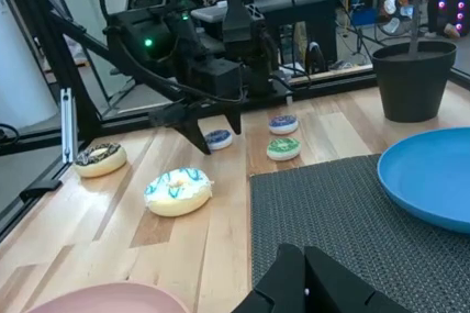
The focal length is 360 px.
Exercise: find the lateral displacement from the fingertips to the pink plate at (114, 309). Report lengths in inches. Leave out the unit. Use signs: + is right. -5.5
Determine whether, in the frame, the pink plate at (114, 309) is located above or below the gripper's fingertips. below
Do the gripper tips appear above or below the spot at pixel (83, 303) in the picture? above
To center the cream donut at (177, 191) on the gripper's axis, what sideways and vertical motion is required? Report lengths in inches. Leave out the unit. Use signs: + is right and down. [-4.6, 3.4]
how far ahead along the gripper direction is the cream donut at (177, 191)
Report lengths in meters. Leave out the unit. 0.307
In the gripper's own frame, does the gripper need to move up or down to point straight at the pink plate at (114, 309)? down
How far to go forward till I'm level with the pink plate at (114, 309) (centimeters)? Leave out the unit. 15.5
